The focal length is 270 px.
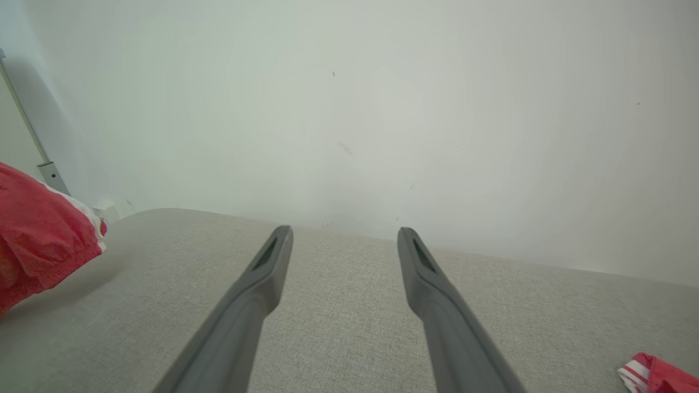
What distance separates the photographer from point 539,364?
0.758ft

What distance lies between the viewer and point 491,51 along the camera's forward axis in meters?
0.464

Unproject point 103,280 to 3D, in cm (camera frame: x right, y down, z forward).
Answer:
(-33.0, 8.5, 34.7)

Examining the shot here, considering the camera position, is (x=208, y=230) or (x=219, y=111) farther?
(x=219, y=111)

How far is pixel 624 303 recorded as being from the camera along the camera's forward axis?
29.7cm

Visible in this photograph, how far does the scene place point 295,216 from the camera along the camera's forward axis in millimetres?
776

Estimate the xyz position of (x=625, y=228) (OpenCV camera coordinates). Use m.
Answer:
(0.565, 0.023, 0.522)

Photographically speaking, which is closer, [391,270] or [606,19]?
[391,270]

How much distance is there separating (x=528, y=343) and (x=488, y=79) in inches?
17.72

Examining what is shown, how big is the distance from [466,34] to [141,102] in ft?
2.880

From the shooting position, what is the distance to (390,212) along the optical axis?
67.7 cm

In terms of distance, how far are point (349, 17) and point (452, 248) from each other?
1.820 ft

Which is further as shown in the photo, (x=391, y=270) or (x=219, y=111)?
(x=219, y=111)

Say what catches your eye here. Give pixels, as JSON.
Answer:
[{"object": "garment", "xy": [38, 240]}]

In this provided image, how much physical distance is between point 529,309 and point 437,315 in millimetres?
285

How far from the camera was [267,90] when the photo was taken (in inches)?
24.81

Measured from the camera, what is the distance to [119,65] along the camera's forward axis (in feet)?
2.412

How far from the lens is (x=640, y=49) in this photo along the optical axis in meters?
0.395
